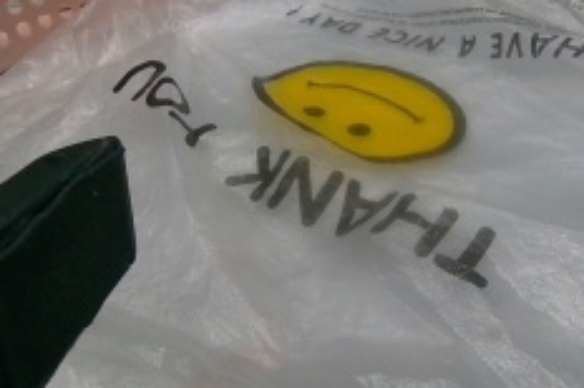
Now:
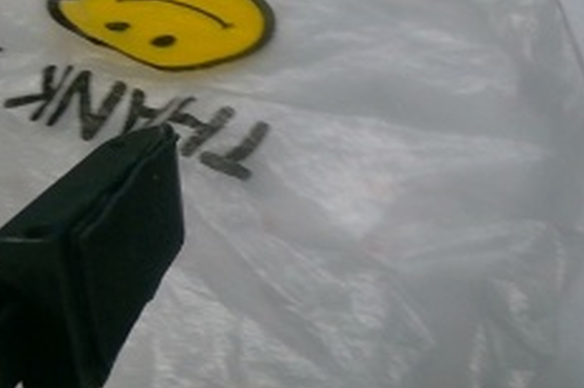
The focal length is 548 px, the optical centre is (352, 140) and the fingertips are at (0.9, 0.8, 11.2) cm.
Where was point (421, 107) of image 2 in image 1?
out of view
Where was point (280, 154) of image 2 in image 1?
[510, 263]
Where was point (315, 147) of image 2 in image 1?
[544, 259]
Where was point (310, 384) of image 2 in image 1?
out of view
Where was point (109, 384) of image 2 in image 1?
out of view
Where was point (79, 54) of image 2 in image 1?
[291, 138]
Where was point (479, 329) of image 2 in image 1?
out of view
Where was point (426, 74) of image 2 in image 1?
out of view
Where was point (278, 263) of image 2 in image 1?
[532, 382]
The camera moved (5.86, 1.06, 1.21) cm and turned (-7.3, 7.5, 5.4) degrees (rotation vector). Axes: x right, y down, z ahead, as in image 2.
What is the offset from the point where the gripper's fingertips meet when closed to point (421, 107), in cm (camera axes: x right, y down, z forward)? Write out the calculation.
Same point in image 1: out of view, so can't triangulate
Depth ≈ 22.1 cm
Right of the camera = (x - centre x) · depth / focal length = (421 - 352) · 22.1 / 548 = 2.8 cm
Down from the camera = (y - centre y) · depth / focal length = (107 - 140) · 22.1 / 548 = -1.3 cm
Offset = (right, down, depth) - fingertips = (2.8, -1.3, 22.1) - (0.9, 0.8, 11.2) = (1.9, -2.1, 10.9) cm
If I closed now, would that point be between the fingertips? no
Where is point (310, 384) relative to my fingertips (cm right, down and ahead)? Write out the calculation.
Same point in image 1: out of view, so can't triangulate
Depth ≈ 14.4 cm
Right of the camera = (x - centre x) · depth / focal length = (310 - 352) · 14.4 / 548 = -1.1 cm
Down from the camera = (y - centre y) · depth / focal length = (384 - 140) · 14.4 / 548 = 6.4 cm
Offset = (right, down, depth) - fingertips = (-1.1, 6.4, 14.4) - (0.9, 0.8, 11.2) = (-2.0, 5.6, 3.2) cm
If I closed now, would that point be between the fingertips? no
